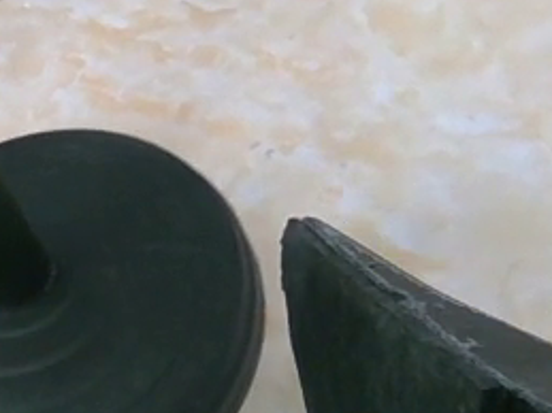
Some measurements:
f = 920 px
the point at [26, 307] depth from viewpoint:
8.4 in.
the point at [58, 164] depth estimate:
9.5 in.
the point at [82, 62] → the point at [425, 388] length:
13.1 in.
closer one (the point at [425, 388], the point at [246, 81]):
The point at [425, 388].
